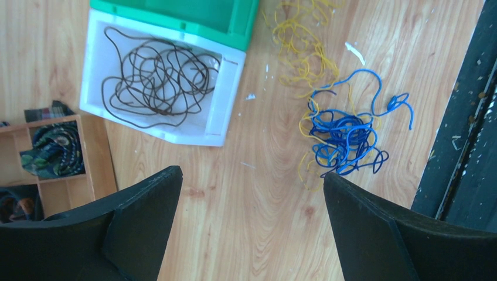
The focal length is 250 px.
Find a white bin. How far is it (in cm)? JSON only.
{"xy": [230, 99], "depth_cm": 31.0}
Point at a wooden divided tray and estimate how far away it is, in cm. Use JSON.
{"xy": [96, 158], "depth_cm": 37.9}
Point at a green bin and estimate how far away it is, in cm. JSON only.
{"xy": [193, 29], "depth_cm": 26.0}
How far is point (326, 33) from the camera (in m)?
0.301
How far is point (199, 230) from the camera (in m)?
0.392
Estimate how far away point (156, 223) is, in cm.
11.4
